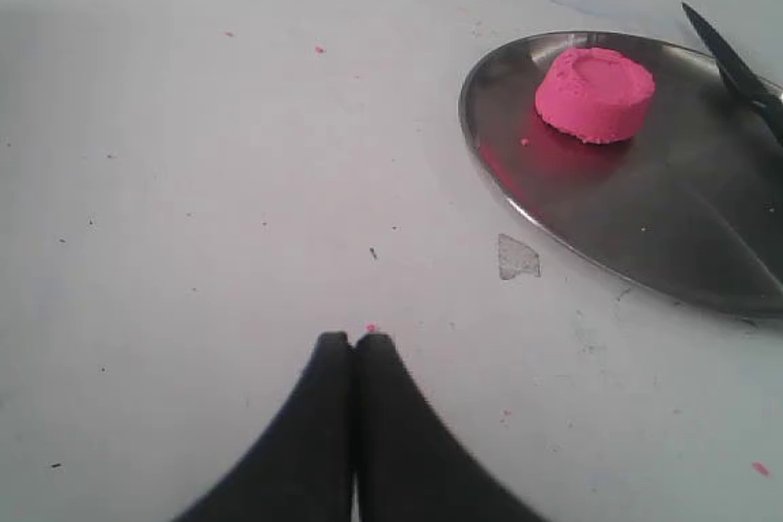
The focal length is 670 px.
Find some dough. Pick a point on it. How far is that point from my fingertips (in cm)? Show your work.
Where the fingertips would meet: pixel (355, 382), depth ≈ 12.0 cm
Dough: pixel (596, 94), depth ≈ 39.8 cm
Forward = object depth − fingertip depth = 39.8 − 12.0 = 27.8 cm
Right of the fingertips ≈ 14.6 cm
Down from the fingertips ≈ -9.7 cm
Distance = √(forward² + right² + down²) = √(27.8² + 14.6² + (-9.7)²) = 32.9 cm
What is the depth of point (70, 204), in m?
0.321
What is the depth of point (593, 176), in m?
0.390
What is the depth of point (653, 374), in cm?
29.2
